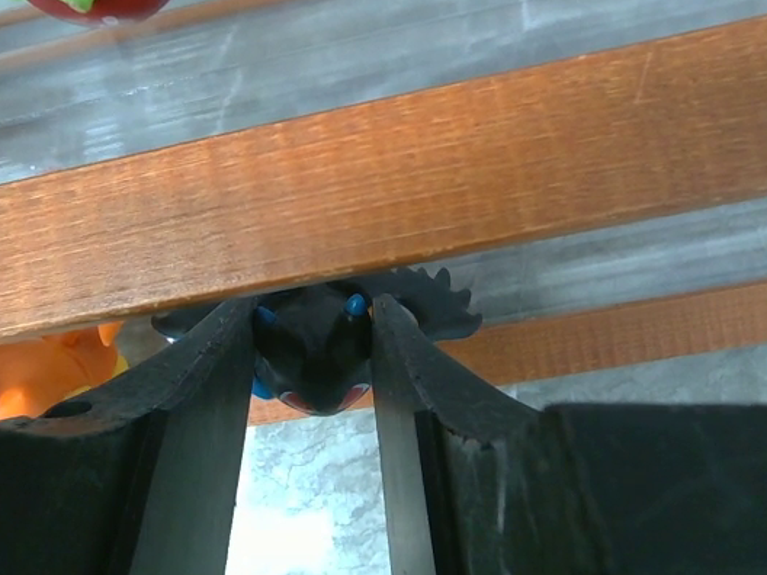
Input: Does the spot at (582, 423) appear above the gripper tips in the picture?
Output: no
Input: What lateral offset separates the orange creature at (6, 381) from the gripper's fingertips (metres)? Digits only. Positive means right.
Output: -0.084
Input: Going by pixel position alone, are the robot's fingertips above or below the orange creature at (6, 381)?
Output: above
